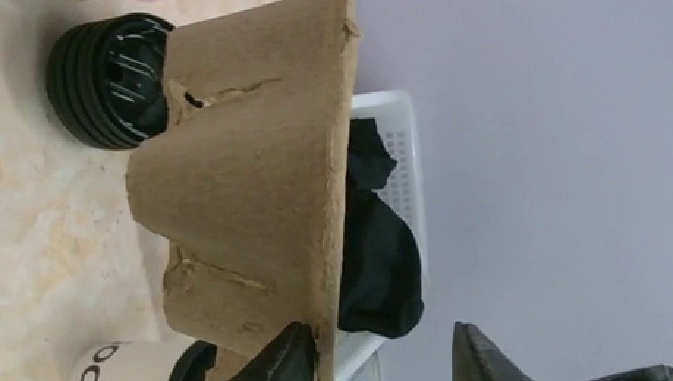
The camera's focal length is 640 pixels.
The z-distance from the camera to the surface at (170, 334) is 555mm.
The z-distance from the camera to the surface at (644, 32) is 670mm.
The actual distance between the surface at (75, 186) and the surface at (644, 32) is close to 578mm.
